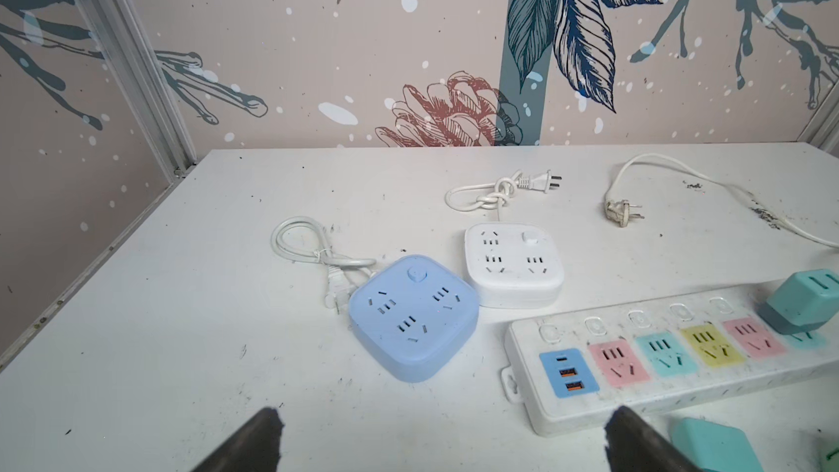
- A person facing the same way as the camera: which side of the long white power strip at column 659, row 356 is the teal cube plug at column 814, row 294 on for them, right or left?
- right
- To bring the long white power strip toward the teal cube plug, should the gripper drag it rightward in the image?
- yes
